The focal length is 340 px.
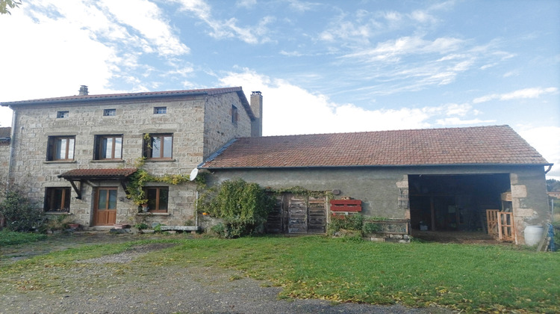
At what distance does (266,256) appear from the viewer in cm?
938

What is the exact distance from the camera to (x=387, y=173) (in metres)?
13.1

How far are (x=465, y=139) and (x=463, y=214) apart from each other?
4.66 metres

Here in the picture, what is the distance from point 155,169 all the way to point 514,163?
14.2 meters

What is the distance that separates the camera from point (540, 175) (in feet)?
38.4

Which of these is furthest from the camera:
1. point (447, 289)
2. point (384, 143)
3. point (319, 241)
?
point (384, 143)

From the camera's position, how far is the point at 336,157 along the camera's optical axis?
559 inches

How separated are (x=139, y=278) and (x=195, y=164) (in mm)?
8423

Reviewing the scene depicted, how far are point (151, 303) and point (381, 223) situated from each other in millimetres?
8854

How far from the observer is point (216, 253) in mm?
10109

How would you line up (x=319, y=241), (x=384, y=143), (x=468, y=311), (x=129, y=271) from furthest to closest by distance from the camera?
(x=384, y=143) → (x=319, y=241) → (x=129, y=271) → (x=468, y=311)

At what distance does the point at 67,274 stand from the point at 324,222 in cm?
902

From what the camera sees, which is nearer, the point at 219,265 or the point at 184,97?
the point at 219,265

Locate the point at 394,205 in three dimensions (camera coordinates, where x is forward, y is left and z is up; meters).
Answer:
(12.84, -4.31, -1.84)

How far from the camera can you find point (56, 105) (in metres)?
16.7

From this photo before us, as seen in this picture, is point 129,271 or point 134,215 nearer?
point 129,271

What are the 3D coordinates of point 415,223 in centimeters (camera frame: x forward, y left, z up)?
(1784, -707, -345)

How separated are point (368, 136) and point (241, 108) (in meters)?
7.78

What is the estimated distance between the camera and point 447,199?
17547mm

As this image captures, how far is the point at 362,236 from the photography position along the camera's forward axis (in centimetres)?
1244

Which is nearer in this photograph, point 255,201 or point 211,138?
point 255,201

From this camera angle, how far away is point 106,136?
16.5 m

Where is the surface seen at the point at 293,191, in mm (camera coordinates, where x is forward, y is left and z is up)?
(14109, -570, -1433)
